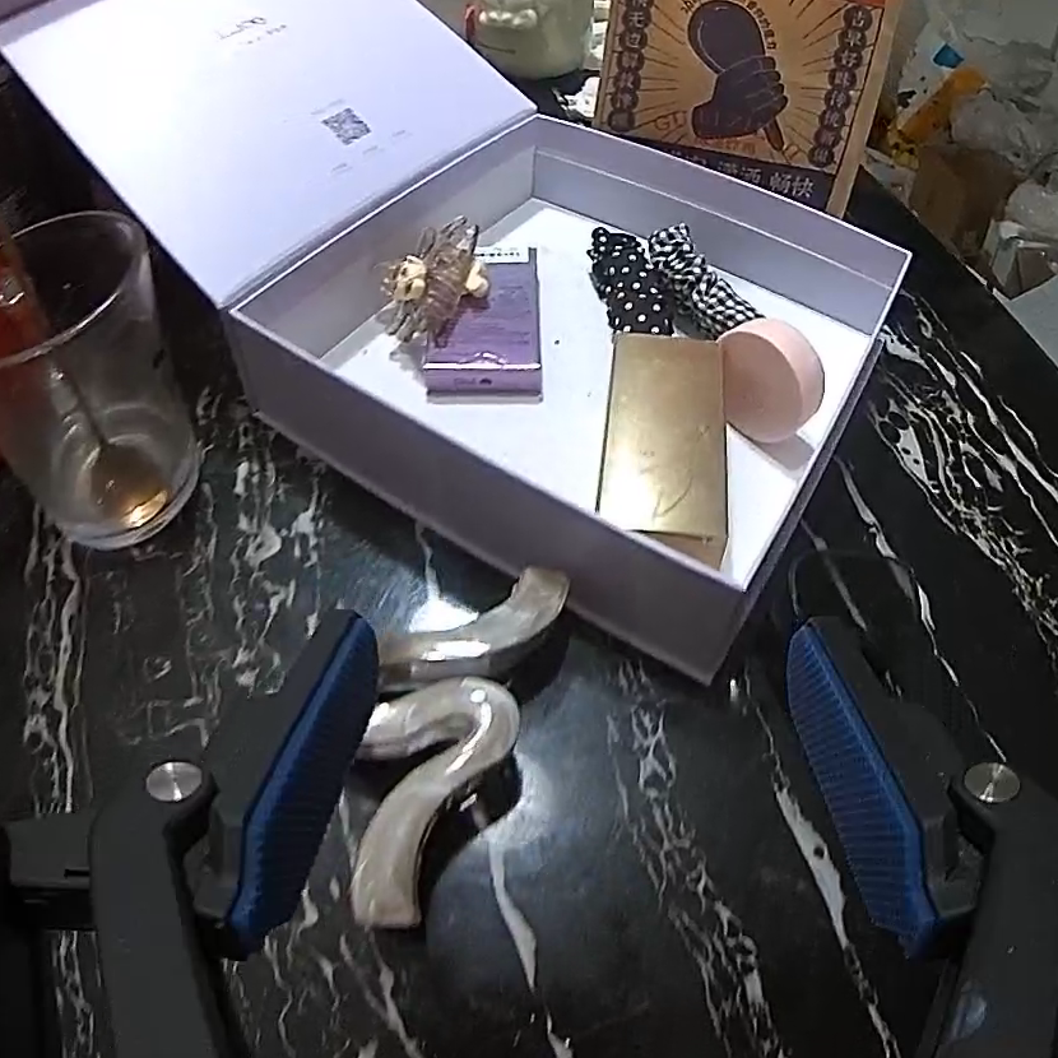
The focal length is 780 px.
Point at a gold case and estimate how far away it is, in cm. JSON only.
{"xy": [666, 434], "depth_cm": 28.0}
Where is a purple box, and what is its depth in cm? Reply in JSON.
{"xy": [487, 338], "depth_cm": 34.4}
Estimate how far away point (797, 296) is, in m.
0.40
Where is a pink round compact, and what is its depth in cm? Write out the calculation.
Position in the image: (774, 379)
Opposite edges: (768, 318), (778, 444)
Apparent span = √((778 - 768)² + (444 - 318)²) = 126 px
Physical span ≈ 5.2 cm
Distance from the camera = focal length · physical span / apparent span = 780 · 5.2 / 126 = 32.2 cm
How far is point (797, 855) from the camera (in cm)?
21.6
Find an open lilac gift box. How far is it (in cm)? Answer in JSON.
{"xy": [497, 510], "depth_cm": 26.1}
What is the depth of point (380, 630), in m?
0.27
